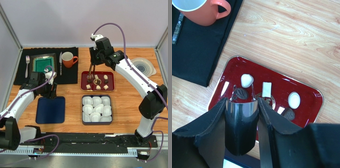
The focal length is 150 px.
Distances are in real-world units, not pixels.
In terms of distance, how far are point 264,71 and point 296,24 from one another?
5.49 inches

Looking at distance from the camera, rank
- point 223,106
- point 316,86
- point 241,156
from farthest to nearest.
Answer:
point 316,86, point 241,156, point 223,106

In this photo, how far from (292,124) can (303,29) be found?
341 mm

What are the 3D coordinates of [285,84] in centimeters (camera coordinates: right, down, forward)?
(6.9, 0.2, 36.7)

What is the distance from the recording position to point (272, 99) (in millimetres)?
367

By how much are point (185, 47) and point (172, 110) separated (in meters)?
0.167

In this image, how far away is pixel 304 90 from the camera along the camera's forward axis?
365 millimetres

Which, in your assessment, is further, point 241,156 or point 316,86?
point 316,86

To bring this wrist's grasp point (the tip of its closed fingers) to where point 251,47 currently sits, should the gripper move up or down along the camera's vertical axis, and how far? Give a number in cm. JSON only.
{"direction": "up", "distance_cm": 10.6}

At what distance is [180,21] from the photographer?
0.362 meters

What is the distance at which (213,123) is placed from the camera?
0.267ft

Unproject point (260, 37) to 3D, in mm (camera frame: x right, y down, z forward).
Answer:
(9, -114, 373)

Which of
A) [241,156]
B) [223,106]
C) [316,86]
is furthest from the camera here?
[316,86]

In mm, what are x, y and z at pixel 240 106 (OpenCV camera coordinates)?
(-11, 15, 104)

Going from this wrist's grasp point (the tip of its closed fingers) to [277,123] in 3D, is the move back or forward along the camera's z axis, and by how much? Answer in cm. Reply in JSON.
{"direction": "back", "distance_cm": 6.7}

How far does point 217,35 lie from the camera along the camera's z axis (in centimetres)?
36.4

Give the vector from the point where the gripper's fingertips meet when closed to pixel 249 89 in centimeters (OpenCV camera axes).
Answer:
(-0.3, -0.3, 21.9)

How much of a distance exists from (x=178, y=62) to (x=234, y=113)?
0.324m

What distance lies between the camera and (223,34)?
36.3cm

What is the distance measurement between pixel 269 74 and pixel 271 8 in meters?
0.164

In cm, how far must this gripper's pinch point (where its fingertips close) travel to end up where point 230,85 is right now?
22.5

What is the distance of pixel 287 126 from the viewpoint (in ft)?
0.258

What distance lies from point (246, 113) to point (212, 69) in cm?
28.5

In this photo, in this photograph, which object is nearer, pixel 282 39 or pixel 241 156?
pixel 241 156

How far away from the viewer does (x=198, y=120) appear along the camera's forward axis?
0.282 feet

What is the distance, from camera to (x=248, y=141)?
11.0 centimetres
